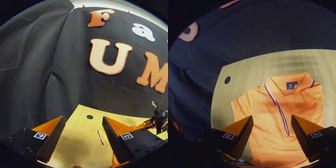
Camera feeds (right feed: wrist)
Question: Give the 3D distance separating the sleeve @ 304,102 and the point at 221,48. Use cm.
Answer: distance from the sleeve @ 304,102 to the point at 221,48 is roughly 47.5 centimetres

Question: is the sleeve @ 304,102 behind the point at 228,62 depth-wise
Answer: No

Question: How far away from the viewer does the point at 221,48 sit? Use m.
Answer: The camera is separated from the point at 221,48 by 0.353 metres.

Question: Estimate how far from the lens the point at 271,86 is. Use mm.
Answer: The distance between the lens and the point at 271,86 is 275 millimetres.

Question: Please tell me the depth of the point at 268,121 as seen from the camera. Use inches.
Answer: The point at 268,121 lies at roughly 8.9 inches from the camera.

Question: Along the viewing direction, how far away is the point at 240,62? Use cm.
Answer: The distance between the lens and the point at 240,62 is 46.1 centimetres.

